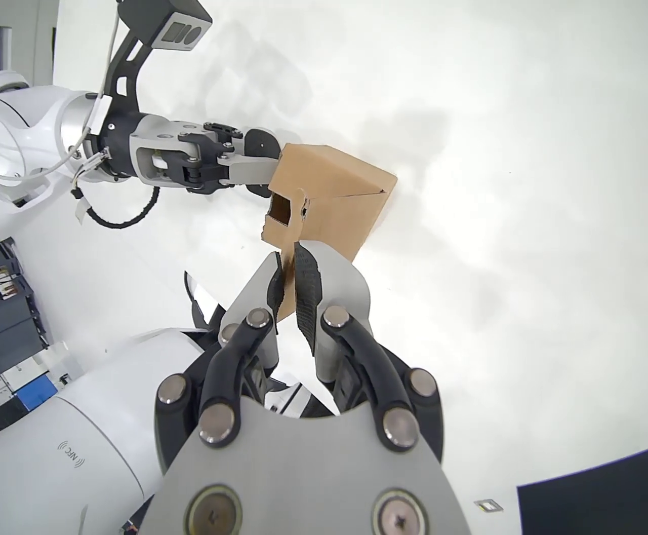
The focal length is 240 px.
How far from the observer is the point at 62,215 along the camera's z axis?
210.1 centimetres

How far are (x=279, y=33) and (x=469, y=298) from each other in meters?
0.320

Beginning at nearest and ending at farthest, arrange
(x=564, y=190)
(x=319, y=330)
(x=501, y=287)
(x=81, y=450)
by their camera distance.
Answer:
1. (x=319, y=330)
2. (x=564, y=190)
3. (x=501, y=287)
4. (x=81, y=450)

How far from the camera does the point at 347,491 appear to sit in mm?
48

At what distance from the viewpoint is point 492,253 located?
0.700 ft

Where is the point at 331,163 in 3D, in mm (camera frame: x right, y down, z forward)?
(13, -66, 169)

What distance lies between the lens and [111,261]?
1971 mm

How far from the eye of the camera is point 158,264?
1.686 m

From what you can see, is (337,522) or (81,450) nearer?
(337,522)

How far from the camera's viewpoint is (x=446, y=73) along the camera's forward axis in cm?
18.1

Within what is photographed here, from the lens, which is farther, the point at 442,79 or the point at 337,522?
the point at 442,79

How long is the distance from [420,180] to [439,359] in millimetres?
206

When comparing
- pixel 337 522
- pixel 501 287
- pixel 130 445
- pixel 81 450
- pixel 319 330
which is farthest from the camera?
pixel 130 445

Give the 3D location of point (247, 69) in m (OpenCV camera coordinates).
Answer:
(-0.069, -0.200, 0.249)

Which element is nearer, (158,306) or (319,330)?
(319,330)

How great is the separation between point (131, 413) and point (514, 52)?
585 mm

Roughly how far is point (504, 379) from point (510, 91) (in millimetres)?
278

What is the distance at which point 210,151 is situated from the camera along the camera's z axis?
192 mm

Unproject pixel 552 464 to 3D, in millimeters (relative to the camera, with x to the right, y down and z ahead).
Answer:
(298, 256, 256)

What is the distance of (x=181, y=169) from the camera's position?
0.609 feet

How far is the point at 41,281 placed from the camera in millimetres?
2950

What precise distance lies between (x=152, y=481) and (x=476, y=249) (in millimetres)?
523

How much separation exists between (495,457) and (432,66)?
1.487ft
